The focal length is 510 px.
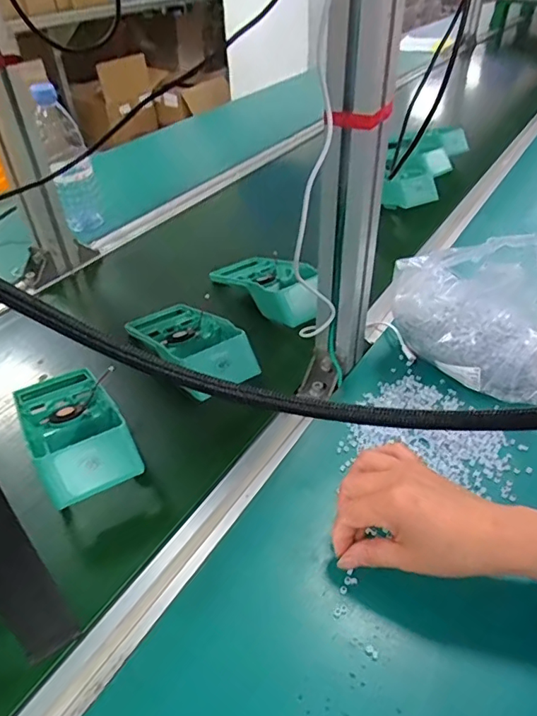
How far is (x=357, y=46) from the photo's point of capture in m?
0.375

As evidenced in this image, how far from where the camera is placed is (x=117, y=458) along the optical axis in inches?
17.56

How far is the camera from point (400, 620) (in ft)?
1.147

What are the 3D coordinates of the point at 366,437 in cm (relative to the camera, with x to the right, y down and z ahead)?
(9.6, 7.9, 48.5)

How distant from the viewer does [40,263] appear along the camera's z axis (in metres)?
0.733

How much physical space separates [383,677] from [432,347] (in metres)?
0.336

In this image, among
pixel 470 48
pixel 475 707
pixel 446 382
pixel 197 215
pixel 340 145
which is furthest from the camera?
pixel 470 48

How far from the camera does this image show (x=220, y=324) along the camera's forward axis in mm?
600

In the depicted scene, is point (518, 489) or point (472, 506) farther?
point (518, 489)

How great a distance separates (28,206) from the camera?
0.698 metres

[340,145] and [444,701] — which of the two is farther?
[340,145]

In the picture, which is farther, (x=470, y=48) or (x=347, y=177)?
(x=470, y=48)

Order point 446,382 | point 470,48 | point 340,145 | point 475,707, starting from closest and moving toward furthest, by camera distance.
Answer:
point 475,707 → point 340,145 → point 446,382 → point 470,48

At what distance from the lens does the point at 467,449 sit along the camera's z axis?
47.1 cm

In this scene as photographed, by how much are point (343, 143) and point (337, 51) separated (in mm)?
60

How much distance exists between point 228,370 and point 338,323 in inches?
4.85

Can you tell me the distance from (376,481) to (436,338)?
234 millimetres

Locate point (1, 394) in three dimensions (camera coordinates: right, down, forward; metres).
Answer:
(-0.290, 0.043, 0.574)

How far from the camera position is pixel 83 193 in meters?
0.878

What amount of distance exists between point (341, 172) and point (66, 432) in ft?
1.117

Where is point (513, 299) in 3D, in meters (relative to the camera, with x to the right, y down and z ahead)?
(0.249, -0.058, 0.510)

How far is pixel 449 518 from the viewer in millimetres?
328

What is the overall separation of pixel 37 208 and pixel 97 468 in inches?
16.30
